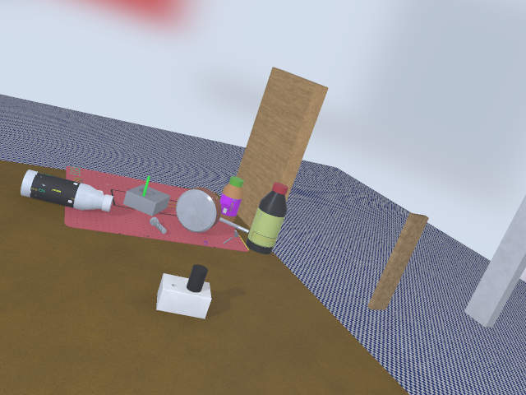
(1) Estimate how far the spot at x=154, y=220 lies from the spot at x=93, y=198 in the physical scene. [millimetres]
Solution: about 116 millimetres
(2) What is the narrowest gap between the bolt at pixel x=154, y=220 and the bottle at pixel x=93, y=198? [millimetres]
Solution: about 74 millimetres
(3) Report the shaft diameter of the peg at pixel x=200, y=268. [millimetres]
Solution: about 22 millimetres
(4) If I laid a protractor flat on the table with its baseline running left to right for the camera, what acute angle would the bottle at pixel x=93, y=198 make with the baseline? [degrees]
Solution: about 9°
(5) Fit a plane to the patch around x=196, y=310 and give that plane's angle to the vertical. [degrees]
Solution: about 0°
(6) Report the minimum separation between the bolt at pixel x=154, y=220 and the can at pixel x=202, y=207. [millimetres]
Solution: about 42 millimetres
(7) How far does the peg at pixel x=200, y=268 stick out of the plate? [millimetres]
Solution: about 32 millimetres
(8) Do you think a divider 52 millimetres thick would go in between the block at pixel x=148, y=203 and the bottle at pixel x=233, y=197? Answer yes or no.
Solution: yes
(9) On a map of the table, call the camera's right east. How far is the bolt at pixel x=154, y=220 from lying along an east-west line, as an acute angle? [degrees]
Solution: about 50°
